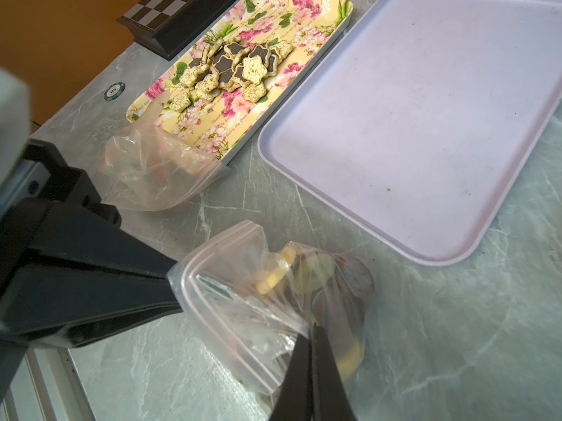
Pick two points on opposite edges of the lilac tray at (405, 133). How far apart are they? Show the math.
Real size ≈ 23.4 cm
Edge pixels: (346, 35), (533, 146)
Size in the image = √((533 - 346)² + (146 - 35)²) = 217 px
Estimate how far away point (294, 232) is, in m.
0.217
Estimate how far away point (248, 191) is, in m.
0.250
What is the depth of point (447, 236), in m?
0.181
